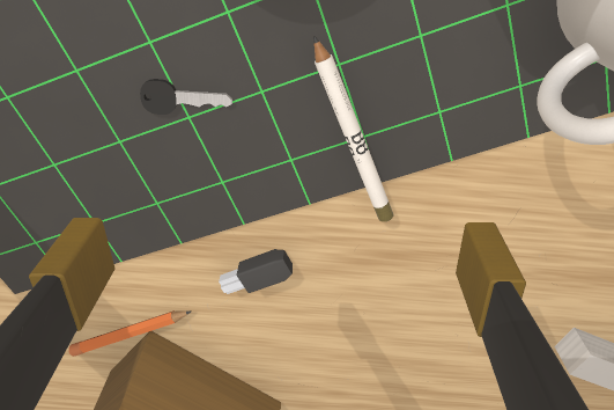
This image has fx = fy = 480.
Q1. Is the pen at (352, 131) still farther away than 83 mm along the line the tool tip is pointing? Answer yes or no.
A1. Yes

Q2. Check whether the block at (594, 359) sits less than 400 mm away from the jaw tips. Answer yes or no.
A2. Yes

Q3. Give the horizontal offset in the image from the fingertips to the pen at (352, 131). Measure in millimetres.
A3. Right: 28 mm

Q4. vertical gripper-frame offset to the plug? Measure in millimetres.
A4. Down: 114 mm

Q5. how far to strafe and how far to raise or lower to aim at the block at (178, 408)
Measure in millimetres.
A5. Left: 82 mm and down: 201 mm

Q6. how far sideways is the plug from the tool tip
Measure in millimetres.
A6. Left: 28 mm

